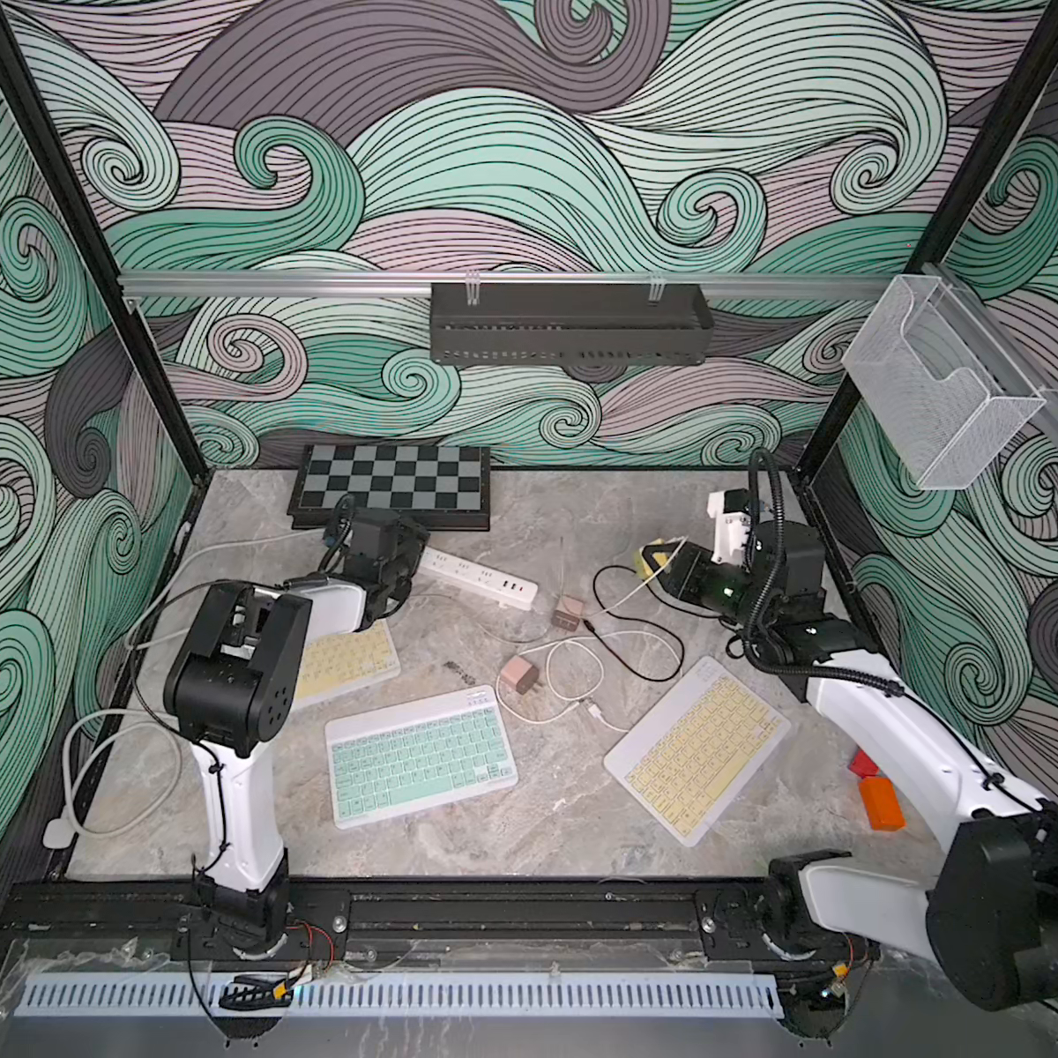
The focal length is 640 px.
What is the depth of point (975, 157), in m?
0.833
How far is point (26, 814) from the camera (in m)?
0.803
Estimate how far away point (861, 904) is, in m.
0.564
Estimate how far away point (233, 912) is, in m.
0.651
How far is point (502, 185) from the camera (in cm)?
87.9
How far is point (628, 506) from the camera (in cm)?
118.9
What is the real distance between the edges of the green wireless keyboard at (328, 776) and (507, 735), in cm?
24.9
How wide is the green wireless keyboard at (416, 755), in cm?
14.7
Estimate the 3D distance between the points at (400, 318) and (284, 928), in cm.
84.5
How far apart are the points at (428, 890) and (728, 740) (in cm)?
44.9
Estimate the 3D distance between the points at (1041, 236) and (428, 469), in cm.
91.0
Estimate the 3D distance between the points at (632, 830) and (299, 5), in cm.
107.1
